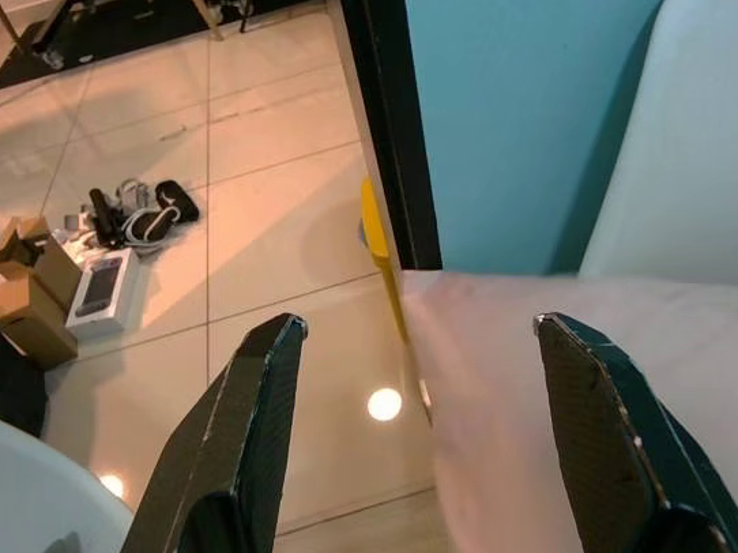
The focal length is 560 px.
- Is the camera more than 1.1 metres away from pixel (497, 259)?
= no
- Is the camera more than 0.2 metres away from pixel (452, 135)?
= yes
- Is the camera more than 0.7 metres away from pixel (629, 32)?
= no
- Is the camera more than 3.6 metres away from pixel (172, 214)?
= no
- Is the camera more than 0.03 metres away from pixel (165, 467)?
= yes
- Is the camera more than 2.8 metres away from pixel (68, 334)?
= no
